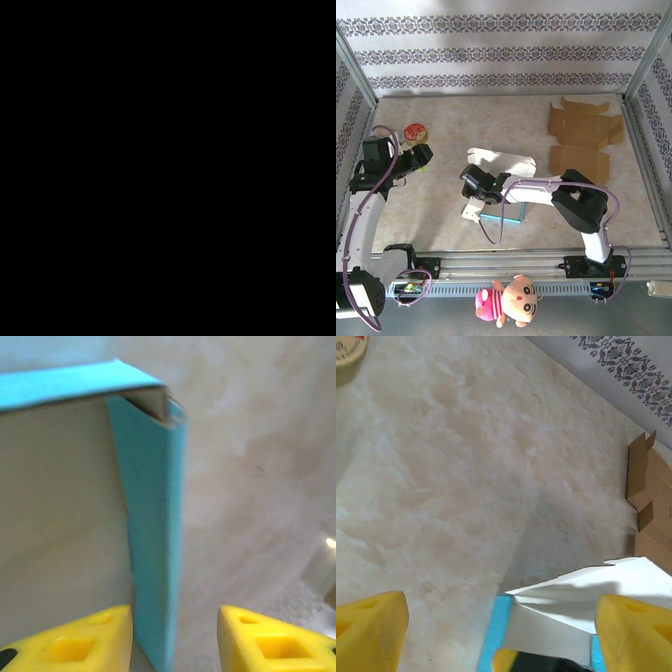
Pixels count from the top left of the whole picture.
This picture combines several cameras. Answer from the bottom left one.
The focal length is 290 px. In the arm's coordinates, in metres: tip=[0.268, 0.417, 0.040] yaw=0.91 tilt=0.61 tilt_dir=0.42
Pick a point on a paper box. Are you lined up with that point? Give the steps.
Paper box: at (29, 516)
Where the gripper would land if lowered vertically: (146, 575)
Gap right in the image ~ -0.028 m
Gap up in the image ~ 0.036 m
Image right, in the arm's axes = (cos(yaw), sin(yaw)) = (cos(0.91), sin(0.91)) = (0.614, 0.790)
Image up, in the arm's axes = (-sin(yaw), cos(yaw)) = (-0.790, 0.614)
Move = gap right * image right + gap up * image up = -0.028 * (0.614, 0.790) + 0.036 * (-0.790, 0.614) = (-0.046, 0.000) m
New position = tip + move = (0.268, 0.417) + (-0.046, 0.000) = (0.222, 0.417) m
Distance to move = sqrt((-0.046)**2 + 0.000**2) = 0.046 m
Lined up (within 0.02 m)? 0.046 >= 0.02, so no
